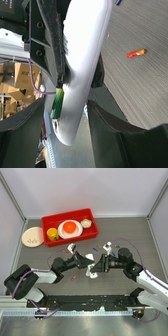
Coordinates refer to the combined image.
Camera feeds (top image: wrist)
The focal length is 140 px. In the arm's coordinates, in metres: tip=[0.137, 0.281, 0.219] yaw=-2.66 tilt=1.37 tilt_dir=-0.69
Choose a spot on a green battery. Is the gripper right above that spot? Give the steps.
Green battery: at (57, 103)
Going straight down, the gripper lands at: (167, 108)
Error right in the image ≈ 0.009 m, after correcting for the viewing angle (in raw pixels, the point is left of the landing spot)
Error up in the image ≈ -0.005 m, after correcting for the viewing angle (in raw pixels, the point is above the landing spot)
Image right, in the arm's axes = (cos(yaw), sin(yaw)) = (cos(-2.66), sin(-2.66)) = (-0.886, -0.463)
Image up, in the arm's axes = (-sin(yaw), cos(yaw)) = (0.463, -0.886)
Move = error right * image right + error up * image up = 0.009 * (-0.886, -0.463) + (-0.005) * (0.463, -0.886) = (-0.010, 0.000) m
New position = tip + move = (0.137, 0.281) + (-0.010, 0.000) = (0.127, 0.281) m
Distance to move = sqrt((-0.010)^2 + 0.000^2) = 0.010 m
Lined up (within 0.02 m)? 0.010 < 0.02, so yes
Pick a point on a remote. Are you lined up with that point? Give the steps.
Remote: at (85, 52)
Going straight down, the gripper lands at: (167, 108)
Error right in the image ≈ 0.066 m, after correcting for the viewing angle (in raw pixels, the point is left of the landing spot)
Error up in the image ≈ 0.022 m
Image right, in the arm's axes = (cos(yaw), sin(yaw)) = (cos(-2.66), sin(-2.66)) = (-0.886, -0.463)
Image up, in the arm's axes = (-sin(yaw), cos(yaw)) = (0.463, -0.886)
Move = error right * image right + error up * image up = 0.066 * (-0.886, -0.463) + 0.022 * (0.463, -0.886) = (-0.048, -0.050) m
New position = tip + move = (0.137, 0.281) + (-0.048, -0.050) = (0.089, 0.231) m
Distance to move = sqrt((-0.048)^2 + (-0.050)^2) = 0.069 m
Lined up (within 0.02 m)? 0.069 >= 0.02, so no
